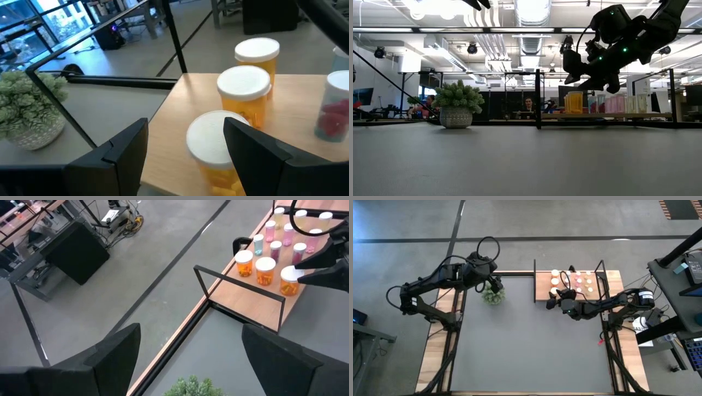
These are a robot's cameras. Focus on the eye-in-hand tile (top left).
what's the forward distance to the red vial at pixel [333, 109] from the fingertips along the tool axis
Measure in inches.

1.4 inches.

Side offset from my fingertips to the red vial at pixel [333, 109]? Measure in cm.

12.0 centimeters to the right.

